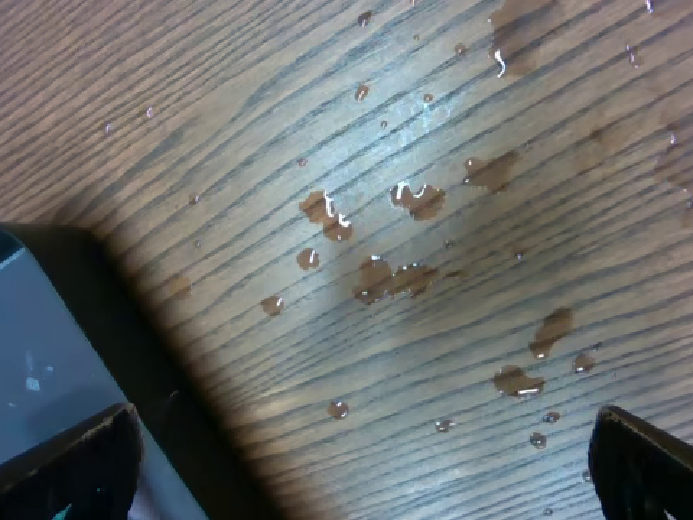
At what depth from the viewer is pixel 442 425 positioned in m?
0.200

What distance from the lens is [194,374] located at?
8.61 inches

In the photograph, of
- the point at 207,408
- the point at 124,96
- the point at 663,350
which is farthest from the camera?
the point at 207,408

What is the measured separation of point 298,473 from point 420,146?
156mm

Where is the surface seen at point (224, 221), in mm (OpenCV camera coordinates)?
(-52, -16, 201)

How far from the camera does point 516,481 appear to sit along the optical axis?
0.650 feet

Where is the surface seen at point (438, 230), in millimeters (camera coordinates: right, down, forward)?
(36, -12, 184)

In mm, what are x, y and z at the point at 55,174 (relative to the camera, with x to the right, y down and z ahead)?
(-130, -38, 213)

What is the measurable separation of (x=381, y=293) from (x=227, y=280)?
68mm

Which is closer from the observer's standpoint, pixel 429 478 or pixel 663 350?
pixel 663 350

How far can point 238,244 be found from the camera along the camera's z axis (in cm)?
20.2

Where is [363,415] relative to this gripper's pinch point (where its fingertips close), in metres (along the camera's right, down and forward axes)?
(0.004, 0.034, 0.111)

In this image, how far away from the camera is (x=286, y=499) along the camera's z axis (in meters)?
0.222

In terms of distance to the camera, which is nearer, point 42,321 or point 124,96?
point 124,96

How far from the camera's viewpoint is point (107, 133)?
20.4 centimetres

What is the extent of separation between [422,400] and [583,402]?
6.5 centimetres

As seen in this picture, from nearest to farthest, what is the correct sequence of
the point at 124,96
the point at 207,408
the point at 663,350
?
the point at 663,350 < the point at 124,96 < the point at 207,408

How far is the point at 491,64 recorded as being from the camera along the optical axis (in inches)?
6.65

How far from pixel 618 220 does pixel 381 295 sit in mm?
95

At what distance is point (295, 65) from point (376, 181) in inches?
2.16

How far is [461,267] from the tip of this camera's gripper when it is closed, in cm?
10.5

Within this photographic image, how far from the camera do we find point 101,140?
0.205 m

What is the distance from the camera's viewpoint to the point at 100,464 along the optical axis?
0.083 m

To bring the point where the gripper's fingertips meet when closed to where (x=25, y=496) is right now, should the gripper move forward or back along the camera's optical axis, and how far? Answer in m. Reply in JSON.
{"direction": "back", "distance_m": 0.029}

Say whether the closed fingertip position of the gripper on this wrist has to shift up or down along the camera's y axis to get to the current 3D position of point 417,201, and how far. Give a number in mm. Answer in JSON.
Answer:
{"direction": "up", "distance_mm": 57}

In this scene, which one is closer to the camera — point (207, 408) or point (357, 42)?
point (357, 42)
